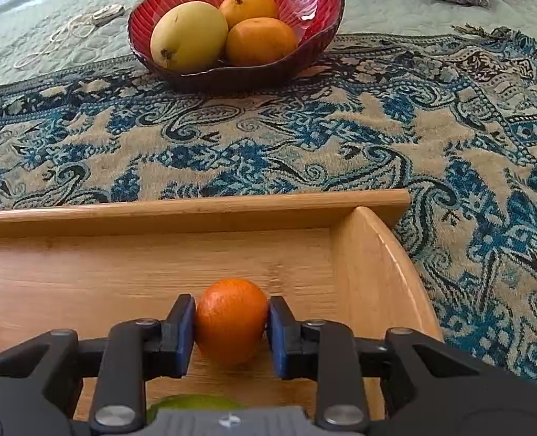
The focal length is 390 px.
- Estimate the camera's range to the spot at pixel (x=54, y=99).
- 353 mm
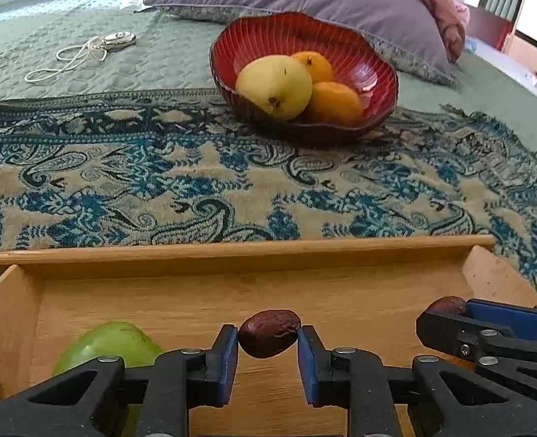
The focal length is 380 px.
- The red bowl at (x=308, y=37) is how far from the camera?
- 446 mm
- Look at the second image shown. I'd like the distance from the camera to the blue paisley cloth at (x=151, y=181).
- 288 mm
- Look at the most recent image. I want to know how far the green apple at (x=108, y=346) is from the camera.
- 127 mm
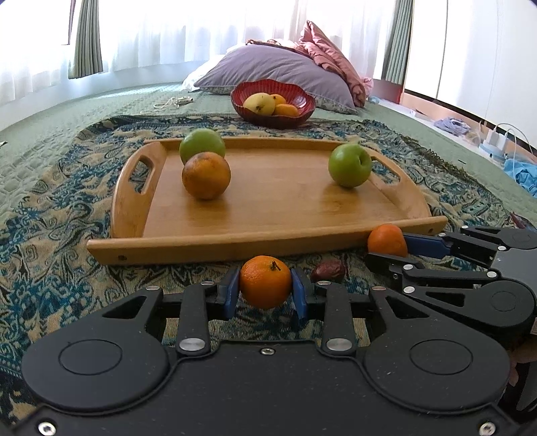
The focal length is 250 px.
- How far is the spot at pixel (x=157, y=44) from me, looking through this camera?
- 1259 mm
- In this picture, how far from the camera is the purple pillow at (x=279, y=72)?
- 900 mm
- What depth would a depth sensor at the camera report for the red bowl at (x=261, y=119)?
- 549 mm
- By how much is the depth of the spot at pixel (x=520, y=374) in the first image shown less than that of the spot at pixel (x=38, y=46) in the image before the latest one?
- 434 mm
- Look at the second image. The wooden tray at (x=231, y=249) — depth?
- 224 mm
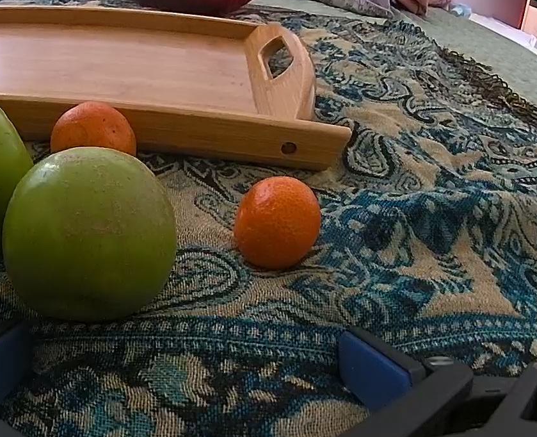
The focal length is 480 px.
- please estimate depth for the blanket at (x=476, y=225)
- 213 mm
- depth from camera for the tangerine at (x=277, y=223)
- 170 mm
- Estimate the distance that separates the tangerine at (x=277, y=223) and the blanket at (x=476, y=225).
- 106 mm
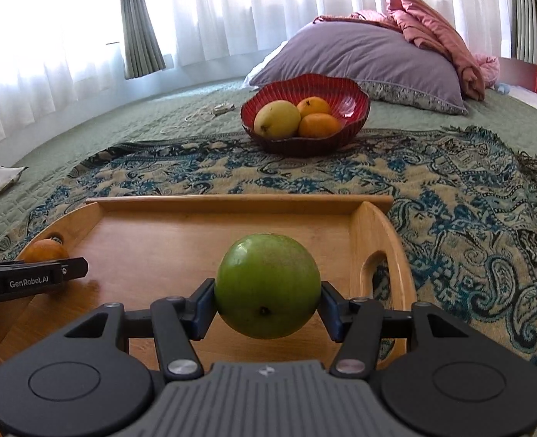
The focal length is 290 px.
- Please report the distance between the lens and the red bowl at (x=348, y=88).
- 462 mm
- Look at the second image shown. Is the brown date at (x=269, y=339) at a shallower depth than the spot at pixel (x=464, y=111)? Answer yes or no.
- yes
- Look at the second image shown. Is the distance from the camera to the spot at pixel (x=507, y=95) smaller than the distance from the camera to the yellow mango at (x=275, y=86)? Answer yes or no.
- no
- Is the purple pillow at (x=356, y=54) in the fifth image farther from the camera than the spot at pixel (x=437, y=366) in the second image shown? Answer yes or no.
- yes
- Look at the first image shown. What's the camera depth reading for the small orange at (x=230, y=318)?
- 124 mm
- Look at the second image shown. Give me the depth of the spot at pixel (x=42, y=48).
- 562 mm
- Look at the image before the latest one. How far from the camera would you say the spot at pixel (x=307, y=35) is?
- 530 mm
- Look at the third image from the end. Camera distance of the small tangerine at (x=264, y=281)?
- 124 mm
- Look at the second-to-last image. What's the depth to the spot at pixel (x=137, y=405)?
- 121 mm
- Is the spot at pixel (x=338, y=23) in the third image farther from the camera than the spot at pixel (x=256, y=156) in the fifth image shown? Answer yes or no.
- yes
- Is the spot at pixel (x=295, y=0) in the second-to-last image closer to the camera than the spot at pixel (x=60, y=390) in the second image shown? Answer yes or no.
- no
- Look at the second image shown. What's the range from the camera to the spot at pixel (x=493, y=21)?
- 1329 mm
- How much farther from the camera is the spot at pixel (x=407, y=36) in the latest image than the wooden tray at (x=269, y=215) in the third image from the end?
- 408 mm
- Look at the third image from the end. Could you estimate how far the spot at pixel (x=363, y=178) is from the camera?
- 297 mm
